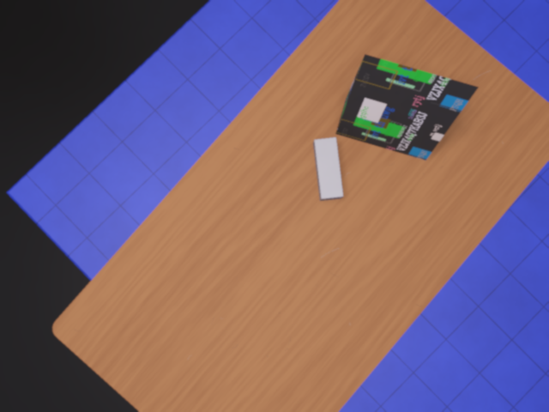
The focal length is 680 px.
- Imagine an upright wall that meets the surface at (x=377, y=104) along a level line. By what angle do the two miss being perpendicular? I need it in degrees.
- About 75 degrees.
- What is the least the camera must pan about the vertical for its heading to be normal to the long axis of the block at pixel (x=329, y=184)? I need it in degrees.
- About 84 degrees.
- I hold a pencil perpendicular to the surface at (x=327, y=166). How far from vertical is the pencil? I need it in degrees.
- About 0 degrees.
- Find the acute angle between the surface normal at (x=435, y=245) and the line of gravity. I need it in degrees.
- About 0 degrees.
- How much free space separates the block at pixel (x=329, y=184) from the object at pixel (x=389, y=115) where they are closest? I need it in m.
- About 0.007 metres.
